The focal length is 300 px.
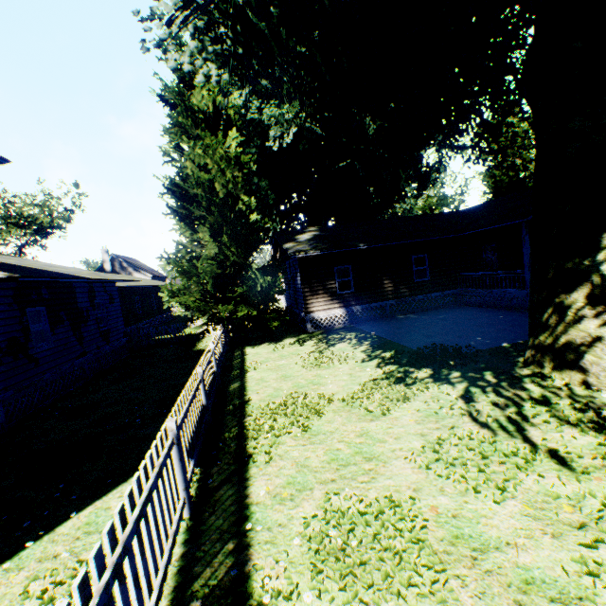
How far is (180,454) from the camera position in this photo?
4488mm

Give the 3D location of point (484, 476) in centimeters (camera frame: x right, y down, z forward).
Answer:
(270, 258, 451)

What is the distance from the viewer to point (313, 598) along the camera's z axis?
3.15 metres

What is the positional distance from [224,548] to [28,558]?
2842 mm

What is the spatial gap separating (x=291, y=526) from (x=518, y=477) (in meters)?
3.33

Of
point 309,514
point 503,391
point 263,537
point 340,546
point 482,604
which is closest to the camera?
point 482,604

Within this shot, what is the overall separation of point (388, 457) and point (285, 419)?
2.69 m

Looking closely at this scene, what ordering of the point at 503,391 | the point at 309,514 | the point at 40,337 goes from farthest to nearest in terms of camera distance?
the point at 40,337
the point at 503,391
the point at 309,514

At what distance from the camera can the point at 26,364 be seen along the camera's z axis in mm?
10250

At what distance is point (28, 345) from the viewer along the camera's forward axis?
10516 mm

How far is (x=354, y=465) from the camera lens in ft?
17.0

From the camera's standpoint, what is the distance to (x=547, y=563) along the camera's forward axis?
3.17 metres

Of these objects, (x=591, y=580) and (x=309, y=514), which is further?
(x=309, y=514)

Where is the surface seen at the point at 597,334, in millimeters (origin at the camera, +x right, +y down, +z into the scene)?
(6483, 697, 6660)

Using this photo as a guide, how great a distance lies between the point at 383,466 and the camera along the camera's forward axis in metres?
5.06

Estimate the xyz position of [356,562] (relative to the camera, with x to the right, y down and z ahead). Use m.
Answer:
(0.61, 2.96, 3.45)

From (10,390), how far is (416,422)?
1186 centimetres

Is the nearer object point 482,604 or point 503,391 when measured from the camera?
point 482,604

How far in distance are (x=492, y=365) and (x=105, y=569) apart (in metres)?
9.51

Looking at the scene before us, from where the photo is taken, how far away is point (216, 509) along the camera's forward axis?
4617 mm

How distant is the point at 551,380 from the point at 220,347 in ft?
36.3

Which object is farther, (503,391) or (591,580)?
(503,391)

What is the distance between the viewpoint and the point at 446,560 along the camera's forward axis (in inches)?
132
